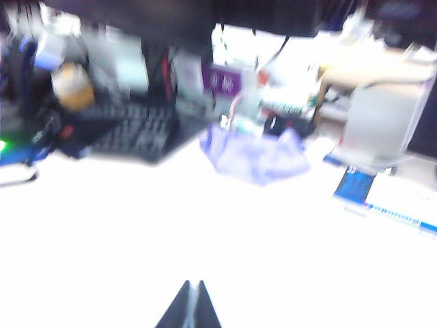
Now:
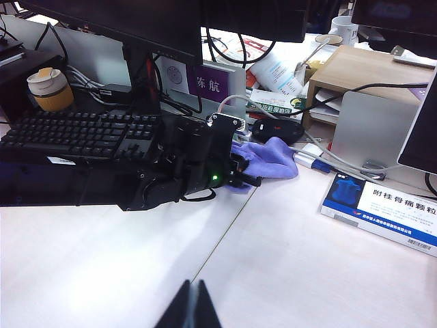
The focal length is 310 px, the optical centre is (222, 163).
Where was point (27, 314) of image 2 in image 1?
[51, 295]
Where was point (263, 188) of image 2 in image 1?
[275, 180]
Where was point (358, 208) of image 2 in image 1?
[367, 201]
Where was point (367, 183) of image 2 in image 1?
[376, 178]
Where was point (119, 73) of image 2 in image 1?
[137, 75]
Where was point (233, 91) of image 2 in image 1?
[245, 91]
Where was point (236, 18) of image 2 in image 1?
[249, 18]
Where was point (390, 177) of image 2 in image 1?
[400, 172]
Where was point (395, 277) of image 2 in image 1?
[403, 267]
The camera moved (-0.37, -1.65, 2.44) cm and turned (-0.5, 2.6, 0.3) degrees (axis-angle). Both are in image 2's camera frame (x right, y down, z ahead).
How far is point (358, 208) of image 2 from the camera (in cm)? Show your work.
In image 1: (367, 201)
Lens distortion: small
Corrected for the turn = (367, 201) rotated by (0.5, -2.6, -0.3) degrees = (350, 197)
Shift in y = 197 − 208 = -11 px
Pixels from centre = 197 − 163 = 34 px
Depth = (focal length × move down − pixels from centre × move ahead) / shift = (310 × (-1.65) − 34 × 2.44) / (-11) = (-511.5 − 82.96) / (-11) = -594.46 / (-11) = 54.0 cm
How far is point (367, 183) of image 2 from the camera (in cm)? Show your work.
In image 1: (376, 178)
Lens distortion: small
Corrected for the turn = (376, 178) rotated by (0.5, -2.6, -0.3) degrees = (359, 174)
Shift in y = 174 − 183 = -9 px, too small to triangulate
Estimated depth ≈ 57.2 cm
